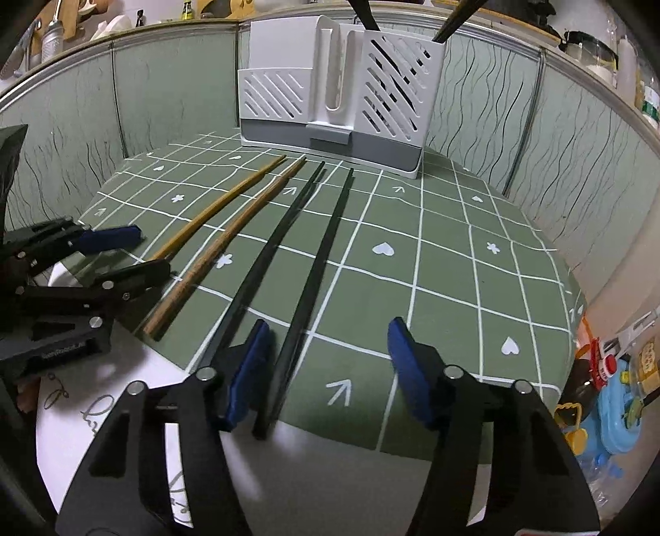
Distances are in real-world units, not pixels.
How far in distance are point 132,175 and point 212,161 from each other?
0.122 metres

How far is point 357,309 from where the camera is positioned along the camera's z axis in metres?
0.138

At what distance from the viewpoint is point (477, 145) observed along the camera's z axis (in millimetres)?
458

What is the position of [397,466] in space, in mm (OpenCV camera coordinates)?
(30, 87, 80)

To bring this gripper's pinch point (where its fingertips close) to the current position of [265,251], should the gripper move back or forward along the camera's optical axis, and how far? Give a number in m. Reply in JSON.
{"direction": "forward", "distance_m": 0.033}

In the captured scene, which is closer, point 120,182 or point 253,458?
point 253,458

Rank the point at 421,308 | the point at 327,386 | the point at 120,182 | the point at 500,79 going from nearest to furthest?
the point at 327,386 → the point at 421,308 → the point at 120,182 → the point at 500,79

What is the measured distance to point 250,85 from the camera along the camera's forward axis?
0.810 feet

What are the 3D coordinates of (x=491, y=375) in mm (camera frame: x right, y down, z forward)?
(92, 63, 109)

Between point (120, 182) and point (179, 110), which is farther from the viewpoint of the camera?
point (179, 110)

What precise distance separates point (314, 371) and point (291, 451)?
41 millimetres

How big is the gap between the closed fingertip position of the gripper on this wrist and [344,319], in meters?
0.011

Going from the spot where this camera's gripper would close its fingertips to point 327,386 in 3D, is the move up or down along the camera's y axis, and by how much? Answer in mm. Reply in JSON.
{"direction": "down", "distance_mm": 21}

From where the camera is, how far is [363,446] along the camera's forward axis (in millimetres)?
87

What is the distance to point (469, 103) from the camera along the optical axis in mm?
411

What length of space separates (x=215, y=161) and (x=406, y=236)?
241 mm

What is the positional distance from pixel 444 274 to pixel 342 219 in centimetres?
8.7

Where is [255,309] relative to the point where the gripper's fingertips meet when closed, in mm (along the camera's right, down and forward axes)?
(-40, -11, 4)

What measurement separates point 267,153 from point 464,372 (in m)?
0.302

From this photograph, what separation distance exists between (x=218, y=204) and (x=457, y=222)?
21.3 cm

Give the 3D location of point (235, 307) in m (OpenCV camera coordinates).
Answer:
(-0.050, 0.024, 0.131)

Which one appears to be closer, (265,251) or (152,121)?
(265,251)

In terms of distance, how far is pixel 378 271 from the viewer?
0.159 m

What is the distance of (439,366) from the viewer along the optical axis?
0.080 meters

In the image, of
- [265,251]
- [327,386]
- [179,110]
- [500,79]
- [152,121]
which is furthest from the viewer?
[179,110]

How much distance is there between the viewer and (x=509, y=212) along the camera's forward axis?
245mm

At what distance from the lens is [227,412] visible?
62 millimetres
